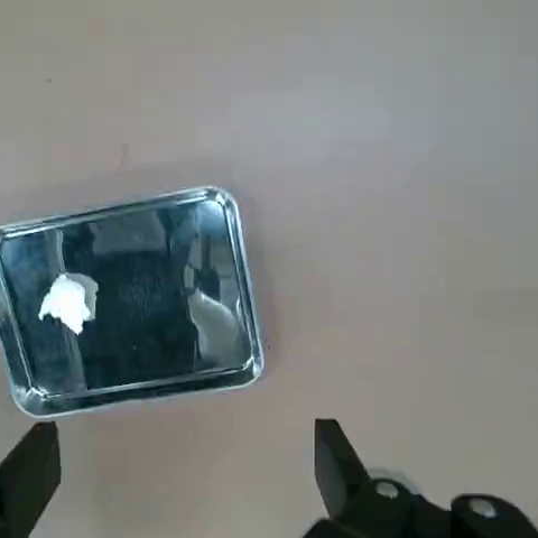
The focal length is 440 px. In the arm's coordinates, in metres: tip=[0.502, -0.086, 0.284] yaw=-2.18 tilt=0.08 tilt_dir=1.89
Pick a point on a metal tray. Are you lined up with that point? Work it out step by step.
Metal tray: pixel (174, 327)
Spot straight below the gripper: (220, 275)
Offset right in the image ≈ -0.048 m
Offset up in the image ≈ -0.054 m
Image right, in the arm's axes = (cos(yaw), sin(yaw)) = (cos(-2.18), sin(-2.18)) = (-0.572, -0.820)
Image up, in the arm's axes = (-sin(yaw), cos(yaw)) = (0.820, -0.572)
Move = offset right × image right + offset up × image up = -0.048 × (-0.572, -0.820) + (-0.054) × (0.820, -0.572) = (-0.017, 0.070) m
Target = tip + move = (0.502, -0.086) + (-0.017, 0.070) = (0.485, -0.016) m
Distance to move = √((-0.017)² + 0.070²) = 0.072 m
Lined up (within 0.02 m)? 0.072 ≥ 0.02, so no
